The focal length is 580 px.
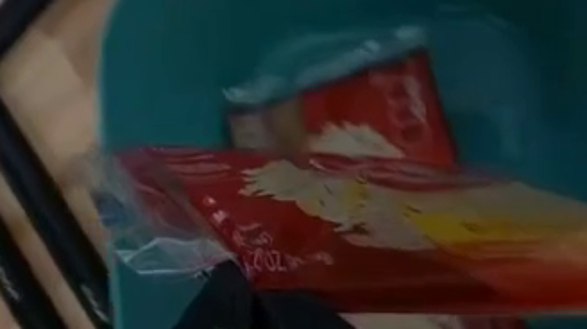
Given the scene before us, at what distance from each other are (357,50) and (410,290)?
209mm

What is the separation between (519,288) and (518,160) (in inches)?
7.77

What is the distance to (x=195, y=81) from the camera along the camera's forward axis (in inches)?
11.03

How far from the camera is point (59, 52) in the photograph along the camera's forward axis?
366mm

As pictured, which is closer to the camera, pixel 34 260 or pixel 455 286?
pixel 455 286

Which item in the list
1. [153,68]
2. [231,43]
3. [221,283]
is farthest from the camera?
[231,43]

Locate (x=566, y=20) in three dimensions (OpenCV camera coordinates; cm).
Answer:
(10.4, -5.5, 24.6)

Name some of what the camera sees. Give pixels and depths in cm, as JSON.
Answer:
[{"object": "basket", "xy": [163, 29], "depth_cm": 24.6}]

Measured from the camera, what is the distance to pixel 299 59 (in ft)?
0.992

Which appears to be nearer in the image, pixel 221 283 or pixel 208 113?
pixel 221 283

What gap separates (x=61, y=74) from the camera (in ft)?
1.203

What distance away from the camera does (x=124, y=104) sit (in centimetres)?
23.9

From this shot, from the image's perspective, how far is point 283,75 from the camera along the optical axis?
11.95 inches

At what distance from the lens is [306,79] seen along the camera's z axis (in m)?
0.299

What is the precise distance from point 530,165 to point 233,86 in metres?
0.147

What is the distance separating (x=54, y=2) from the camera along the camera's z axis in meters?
0.366

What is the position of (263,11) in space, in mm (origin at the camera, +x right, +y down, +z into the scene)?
(-14, -70, 271)

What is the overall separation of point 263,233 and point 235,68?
199 millimetres
